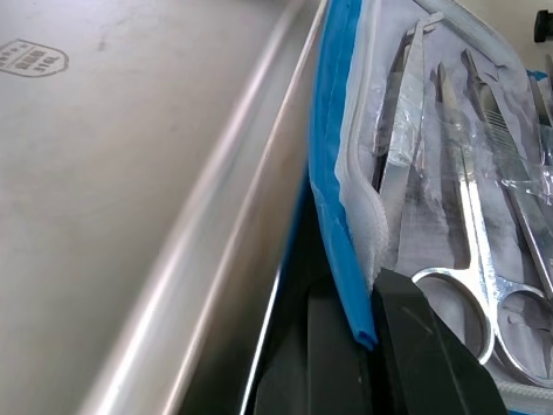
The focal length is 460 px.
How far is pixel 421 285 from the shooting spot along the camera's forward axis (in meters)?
0.108

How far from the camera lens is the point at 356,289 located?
0.071 meters

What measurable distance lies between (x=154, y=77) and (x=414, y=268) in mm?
114

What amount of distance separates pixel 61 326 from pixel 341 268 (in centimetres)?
6.5

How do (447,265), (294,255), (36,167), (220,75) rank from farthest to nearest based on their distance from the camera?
(220,75) → (36,167) → (447,265) → (294,255)

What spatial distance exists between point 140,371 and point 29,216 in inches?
2.13

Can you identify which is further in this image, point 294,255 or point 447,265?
point 447,265

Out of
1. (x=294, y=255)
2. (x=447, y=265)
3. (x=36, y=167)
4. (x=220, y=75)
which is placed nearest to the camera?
(x=294, y=255)

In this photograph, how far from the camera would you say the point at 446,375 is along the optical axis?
60 millimetres

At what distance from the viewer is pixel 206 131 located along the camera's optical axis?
150 millimetres

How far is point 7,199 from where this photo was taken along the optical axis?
0.124m

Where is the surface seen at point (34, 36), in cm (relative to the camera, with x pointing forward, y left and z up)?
(17.9, 8.9, 6.3)

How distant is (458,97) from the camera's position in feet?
0.517

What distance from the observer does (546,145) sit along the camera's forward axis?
15.1cm

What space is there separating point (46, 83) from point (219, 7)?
0.086 m

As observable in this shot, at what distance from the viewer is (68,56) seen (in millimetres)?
173

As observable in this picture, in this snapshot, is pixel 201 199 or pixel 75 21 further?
pixel 75 21

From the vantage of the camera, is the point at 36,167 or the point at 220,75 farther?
the point at 220,75

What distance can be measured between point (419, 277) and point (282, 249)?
0.117 feet

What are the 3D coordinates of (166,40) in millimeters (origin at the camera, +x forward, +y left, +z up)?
(188, 43, 65)

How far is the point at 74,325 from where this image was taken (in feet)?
0.332

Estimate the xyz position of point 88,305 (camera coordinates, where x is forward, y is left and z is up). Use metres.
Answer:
(0.105, 0.042, -0.022)
